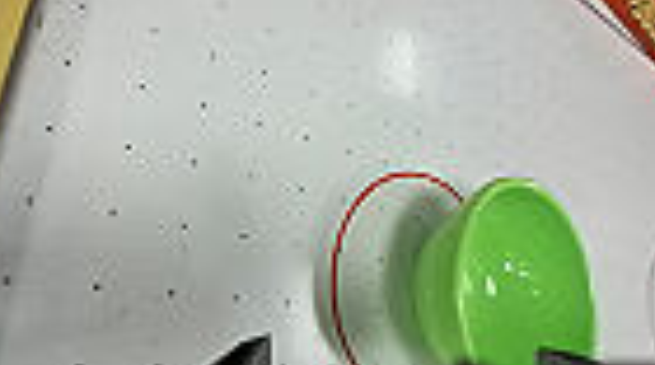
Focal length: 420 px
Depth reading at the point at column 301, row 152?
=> About 20.7 cm
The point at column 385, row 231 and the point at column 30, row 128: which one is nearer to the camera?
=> The point at column 30, row 128
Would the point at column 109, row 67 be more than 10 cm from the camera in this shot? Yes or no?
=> Yes
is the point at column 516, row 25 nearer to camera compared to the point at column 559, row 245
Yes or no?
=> No
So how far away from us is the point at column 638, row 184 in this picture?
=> About 41.1 cm
